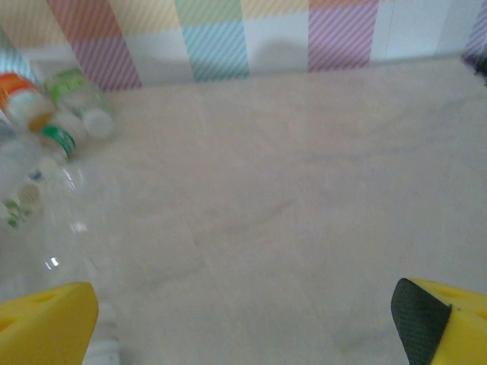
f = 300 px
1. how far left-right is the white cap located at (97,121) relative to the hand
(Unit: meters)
Left: 0.175 m
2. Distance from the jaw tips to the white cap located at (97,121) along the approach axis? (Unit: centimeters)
28.5 cm
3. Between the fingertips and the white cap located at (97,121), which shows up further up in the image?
The white cap located at (97,121)
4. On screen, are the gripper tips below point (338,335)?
No
